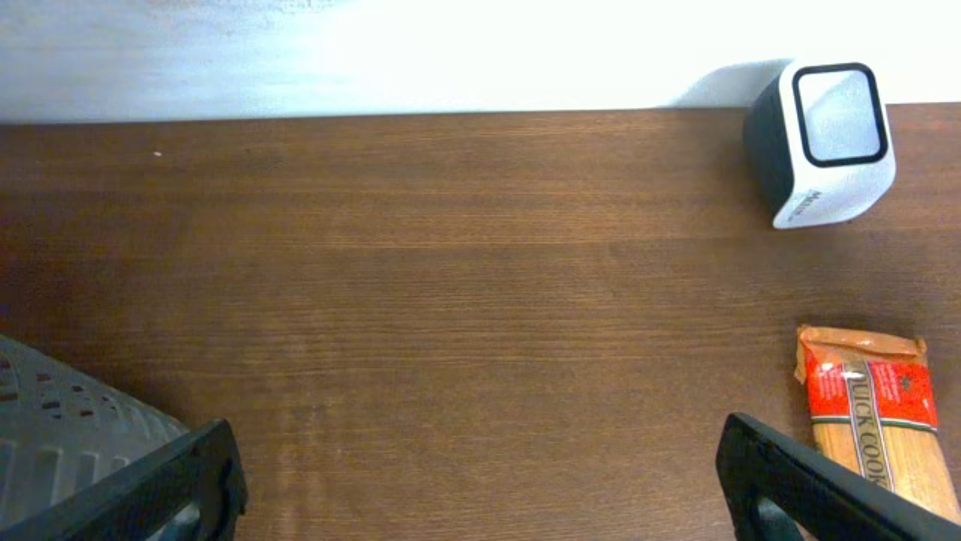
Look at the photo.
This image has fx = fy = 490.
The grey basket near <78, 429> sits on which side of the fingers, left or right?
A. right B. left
B

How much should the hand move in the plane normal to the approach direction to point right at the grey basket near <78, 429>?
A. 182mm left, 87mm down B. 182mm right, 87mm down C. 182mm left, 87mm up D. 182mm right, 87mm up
A

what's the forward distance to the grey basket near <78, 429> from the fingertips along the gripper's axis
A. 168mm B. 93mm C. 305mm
B

